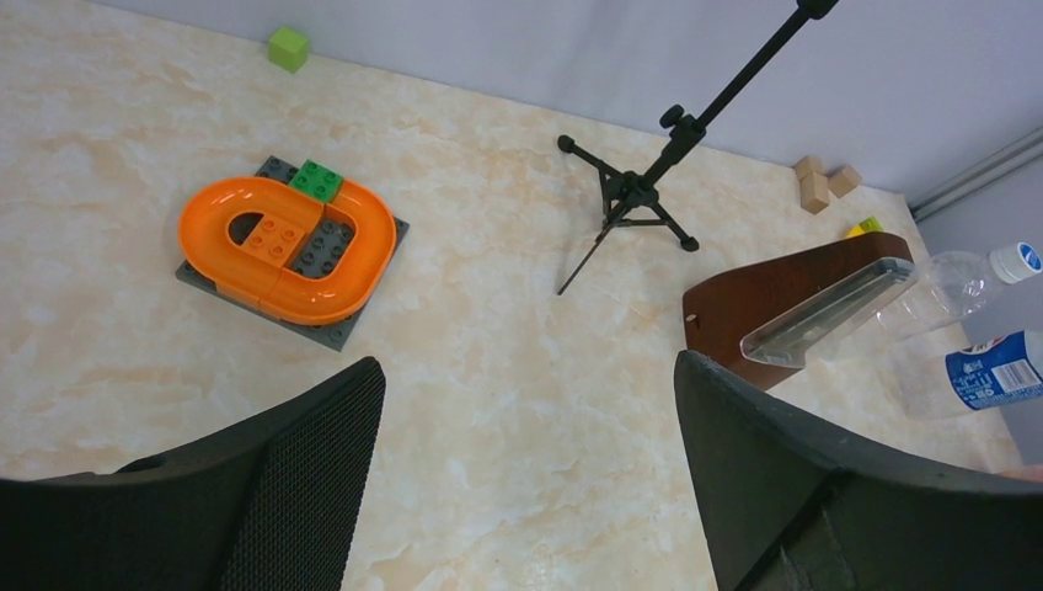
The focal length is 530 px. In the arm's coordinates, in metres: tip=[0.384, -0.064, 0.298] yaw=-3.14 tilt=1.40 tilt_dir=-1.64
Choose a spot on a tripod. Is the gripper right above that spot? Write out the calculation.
Tripod: at (627, 190)
Going straight down, the gripper lands at: (386, 506)
Offset right in the picture ≈ 0.174 m
Offset up in the picture ≈ 0.278 m
Picture right, in the arm's axes = (cos(yaw), sin(yaw)) = (cos(-3.14), sin(-3.14)) = (-1.000, -0.002)
Picture up, in the arm's axes = (-sin(yaw), cos(yaw)) = (0.002, -1.000)
Move = offset right · picture right + offset up · picture up = 0.174 · (-1.000, -0.002) + 0.278 · (0.002, -1.000) = (-0.173, -0.278) m
Target = tip + move = (0.384, -0.064) + (-0.173, -0.278) = (0.211, -0.342) m
Distance to move = √((-0.173)² + (-0.278)²) = 0.327 m
Lined up (within 0.02 m)? 0.327 ≥ 0.02, so no
